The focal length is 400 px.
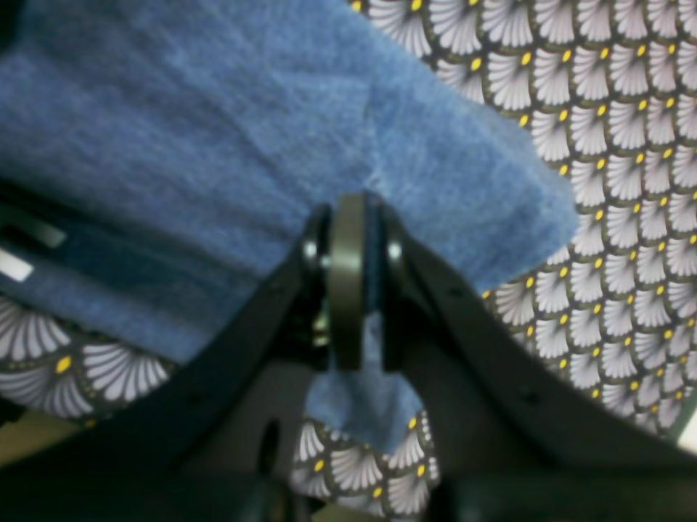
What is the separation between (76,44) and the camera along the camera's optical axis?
11.9 centimetres

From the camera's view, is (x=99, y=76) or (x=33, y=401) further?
(x=33, y=401)

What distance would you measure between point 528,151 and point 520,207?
0.029m

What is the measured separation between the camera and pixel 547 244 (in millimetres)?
145

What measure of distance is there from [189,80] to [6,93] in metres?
0.051

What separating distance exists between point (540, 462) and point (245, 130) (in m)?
0.120

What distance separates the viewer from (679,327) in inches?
10.34

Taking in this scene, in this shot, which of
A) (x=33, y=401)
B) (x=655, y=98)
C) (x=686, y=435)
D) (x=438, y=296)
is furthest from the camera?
(x=686, y=435)

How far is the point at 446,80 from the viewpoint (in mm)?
180

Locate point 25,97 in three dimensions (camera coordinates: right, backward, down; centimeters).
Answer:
(-9.4, -11.9, -4.8)

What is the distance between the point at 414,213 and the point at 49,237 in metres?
0.127

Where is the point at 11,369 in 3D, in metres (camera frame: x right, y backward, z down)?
(-0.120, -0.146, 0.039)

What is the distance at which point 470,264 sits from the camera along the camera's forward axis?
0.154m

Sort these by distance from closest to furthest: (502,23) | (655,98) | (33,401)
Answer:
(33,401), (502,23), (655,98)

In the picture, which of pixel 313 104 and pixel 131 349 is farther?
pixel 131 349

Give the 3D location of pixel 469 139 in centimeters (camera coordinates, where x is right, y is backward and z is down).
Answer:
(4.3, -13.8, -4.3)

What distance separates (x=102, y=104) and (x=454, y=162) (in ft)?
0.375

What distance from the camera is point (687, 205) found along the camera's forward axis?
0.246 meters

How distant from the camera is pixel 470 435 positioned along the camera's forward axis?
0.216ft

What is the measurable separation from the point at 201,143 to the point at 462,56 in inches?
4.92

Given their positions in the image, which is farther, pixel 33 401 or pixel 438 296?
pixel 33 401

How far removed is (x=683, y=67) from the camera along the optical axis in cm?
22.5

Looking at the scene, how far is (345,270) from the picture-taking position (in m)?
0.091
